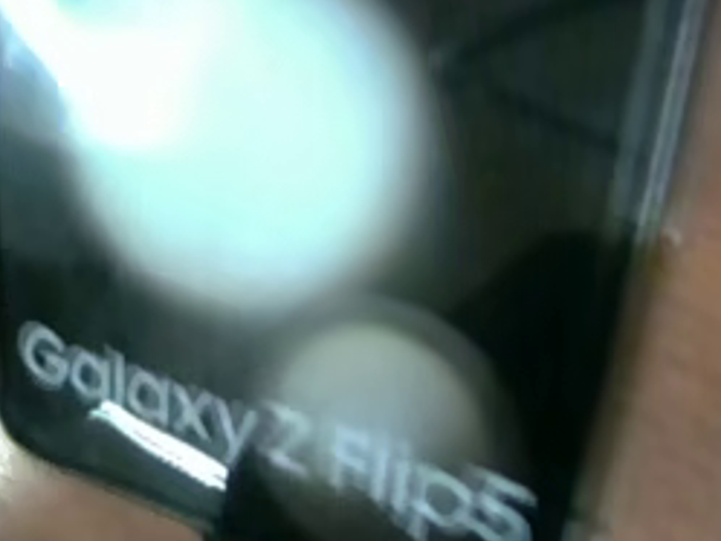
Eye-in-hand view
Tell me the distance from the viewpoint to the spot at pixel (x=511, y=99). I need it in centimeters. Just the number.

8

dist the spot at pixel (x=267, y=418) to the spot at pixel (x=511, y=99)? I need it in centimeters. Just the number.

4

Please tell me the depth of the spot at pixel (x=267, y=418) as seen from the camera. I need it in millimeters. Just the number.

93

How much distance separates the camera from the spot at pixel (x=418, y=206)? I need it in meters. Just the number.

0.08

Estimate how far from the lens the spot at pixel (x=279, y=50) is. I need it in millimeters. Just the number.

83

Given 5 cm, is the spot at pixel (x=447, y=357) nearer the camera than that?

No.

